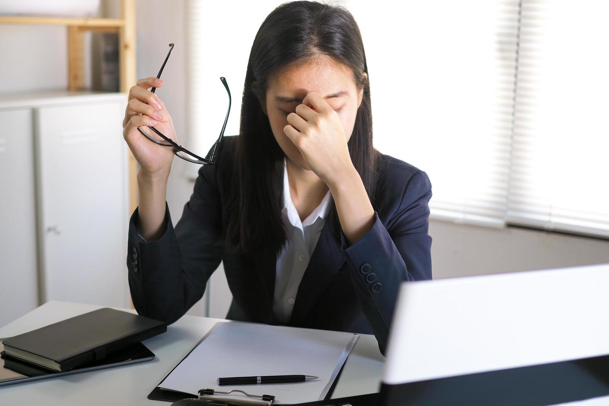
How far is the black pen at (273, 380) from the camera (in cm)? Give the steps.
Opposite edges: (217, 382), (318, 378)
Actual size across the line of sight: about 16.1 cm
Size in the image = sqrt((318 - 217)^2 + (382 - 378)^2) = 101 px
Focal length: about 580 px
Distance = focal length * actual size / size in the image = 580 * 16.1 / 101 = 92.5 cm
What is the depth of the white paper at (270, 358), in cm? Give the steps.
Opposite edges: (158, 385), (357, 335)
Actual size across the line of sight: about 36.0 cm
Size in the image = sqrt((357 - 158)^2 + (385 - 335)^2) = 205 px
Distance = focal length * actual size / size in the image = 580 * 36.0 / 205 = 101.9 cm
